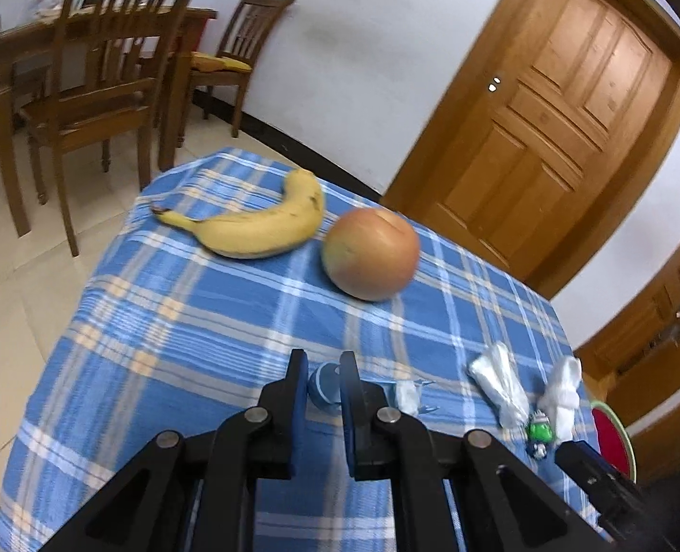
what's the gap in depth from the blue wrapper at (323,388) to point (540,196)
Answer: 108.1 cm
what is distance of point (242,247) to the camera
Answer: 18.5 cm
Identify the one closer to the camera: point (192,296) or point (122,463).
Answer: point (122,463)
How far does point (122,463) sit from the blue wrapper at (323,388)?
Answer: 10.4 cm
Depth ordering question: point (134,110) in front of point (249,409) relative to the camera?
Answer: no
